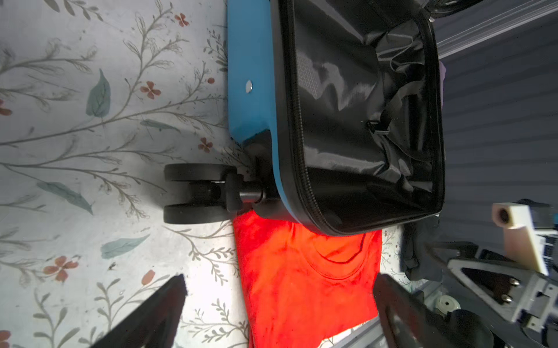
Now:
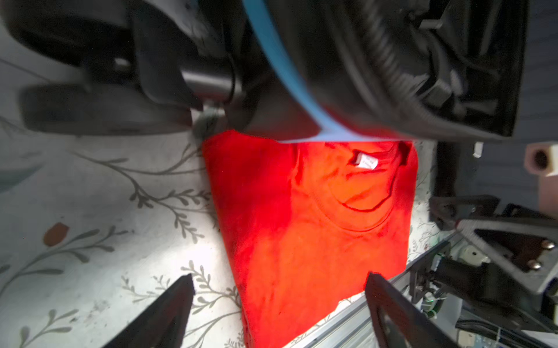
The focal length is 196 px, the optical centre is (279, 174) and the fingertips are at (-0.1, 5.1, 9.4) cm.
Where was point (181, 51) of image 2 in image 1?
[240, 185]
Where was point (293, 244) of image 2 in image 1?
[288, 288]
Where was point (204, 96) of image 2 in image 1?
[246, 201]
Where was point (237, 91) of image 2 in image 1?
[263, 197]
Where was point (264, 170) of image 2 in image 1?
[270, 235]
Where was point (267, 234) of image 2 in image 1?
[270, 280]
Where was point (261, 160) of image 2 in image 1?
[269, 228]
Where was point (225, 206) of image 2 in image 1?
[245, 259]
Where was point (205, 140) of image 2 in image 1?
[236, 216]
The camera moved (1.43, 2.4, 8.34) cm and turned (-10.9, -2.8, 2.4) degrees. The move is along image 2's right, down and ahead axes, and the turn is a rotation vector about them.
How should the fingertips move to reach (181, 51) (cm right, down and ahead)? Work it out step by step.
Same point in image 1: (240, 185)
Lens distortion: small, but non-square pixels can throw off triangulation
Estimated depth ~ 7.7 cm
Right of the camera ~ -3.9 cm
Down from the camera ~ -4.5 cm
From the fingertips = (right, down, depth) - fingertips = (-3.9, -4.5, 7.7) - (-0.1, 5.1, 9.4) = (-3.8, -9.6, -1.7) cm
Is that point where the fingertips would close? no
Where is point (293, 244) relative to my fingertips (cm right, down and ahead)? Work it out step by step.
Same point in image 1: (288, 288)
Lens distortion: small
Without the rotation = (288, 288) rotated by (10.9, 2.8, -2.4) degrees = (300, 242)
Shift in x = 300 - 293 = 7 px, too small to triangulate
Estimated depth ~ 16.3 cm
Right of the camera ~ 1.2 cm
Down from the camera ~ 5.5 cm
From the fingertips = (right, down, depth) - fingertips = (1.2, 5.5, 16.3) - (-0.1, 5.1, 9.4) = (1.3, 0.4, 6.9) cm
Is that point where the fingertips would close? no
